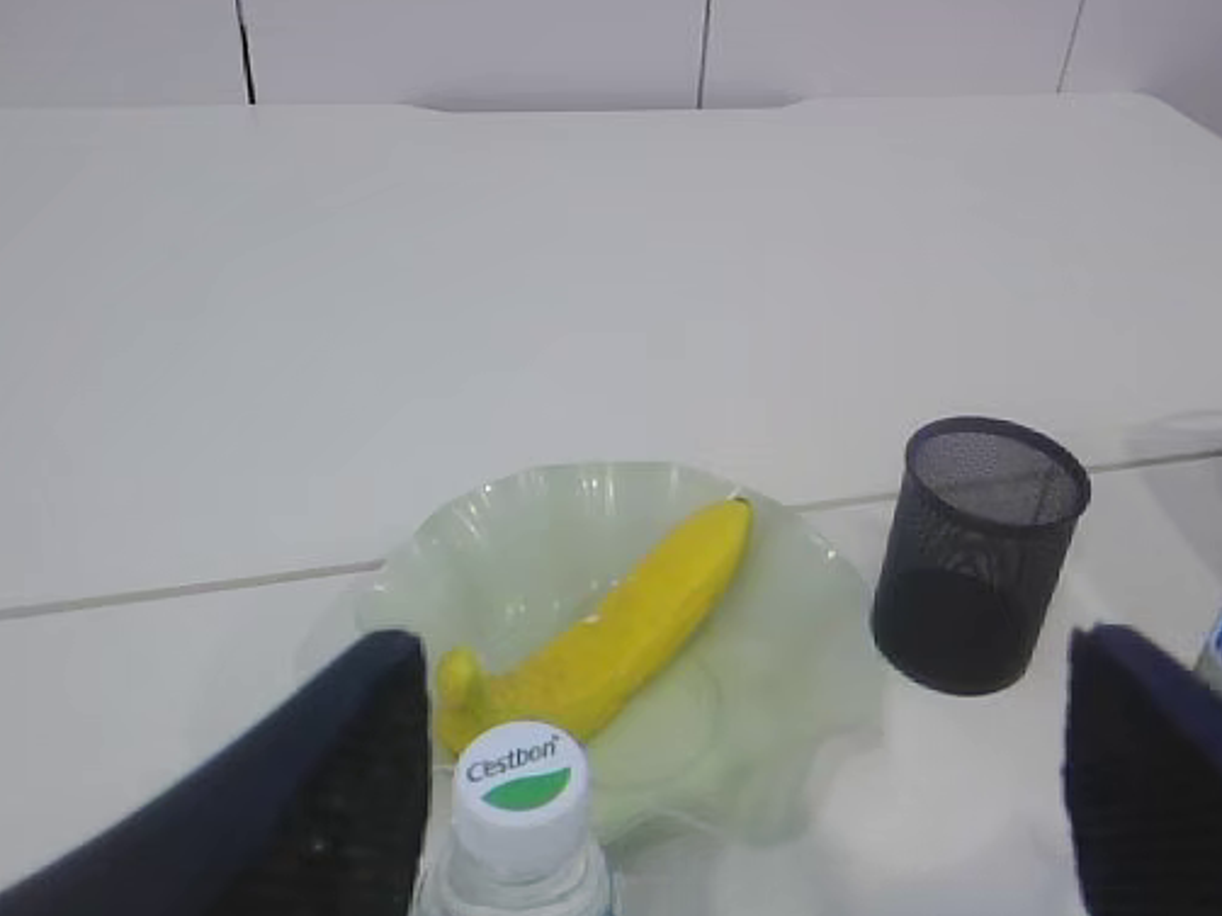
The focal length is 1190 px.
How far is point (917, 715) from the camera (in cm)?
54.6
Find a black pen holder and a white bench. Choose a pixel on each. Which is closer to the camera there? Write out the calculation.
Black pen holder: at (980, 555), depth ≈ 51.3 cm
White bench: at (557, 292), depth ≈ 83.0 cm
Comparison: 51.3 < 83.0
Answer: black pen holder
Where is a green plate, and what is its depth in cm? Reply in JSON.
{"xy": [773, 693], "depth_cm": 53.9}
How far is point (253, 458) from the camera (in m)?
0.649
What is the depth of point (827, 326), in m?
0.826
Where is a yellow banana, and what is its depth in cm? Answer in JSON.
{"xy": [632, 606], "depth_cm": 52.7}
